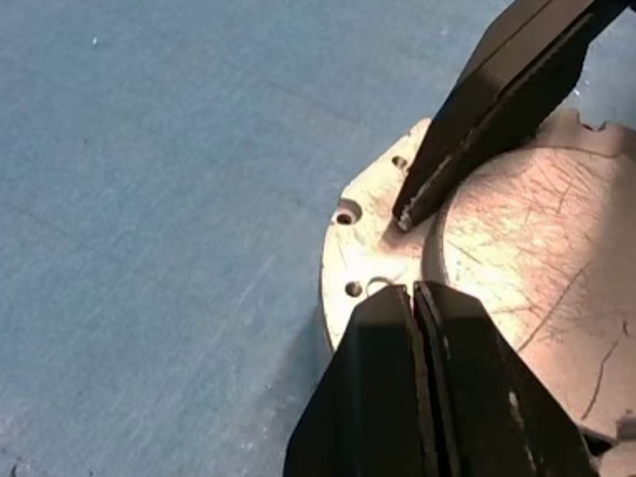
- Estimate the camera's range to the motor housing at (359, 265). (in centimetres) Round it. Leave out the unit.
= 12
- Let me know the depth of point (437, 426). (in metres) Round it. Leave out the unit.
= 0.07
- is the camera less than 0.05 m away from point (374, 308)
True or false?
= false
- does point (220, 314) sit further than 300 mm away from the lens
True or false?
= false
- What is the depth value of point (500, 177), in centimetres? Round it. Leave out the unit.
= 12
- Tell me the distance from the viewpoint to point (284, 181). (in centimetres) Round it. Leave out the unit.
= 17
